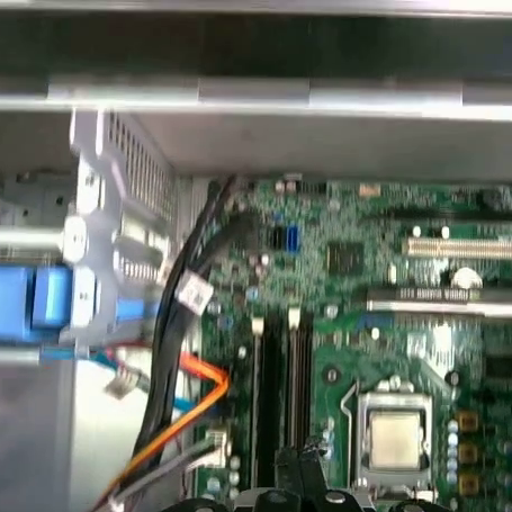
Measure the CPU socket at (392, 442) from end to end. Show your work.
Actual span ≈ 5.5 cm
Endpoints: (392, 485), (394, 393)
Apparent span = √((394 − 392)² + (485 − 393)²) = 92 px
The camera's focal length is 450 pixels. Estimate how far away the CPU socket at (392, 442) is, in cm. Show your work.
Distance from the camera = focal length × actual span / apparent span = 450 × 5.5 / 92 = 26.9 cm
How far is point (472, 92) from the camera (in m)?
0.129
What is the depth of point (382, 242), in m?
0.277
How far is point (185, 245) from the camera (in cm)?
22.1
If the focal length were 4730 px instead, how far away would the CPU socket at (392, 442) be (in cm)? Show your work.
Distance from the camera = focal length × actual span / apparent span = 4730 × 5.5 / 92 = 282.8 cm
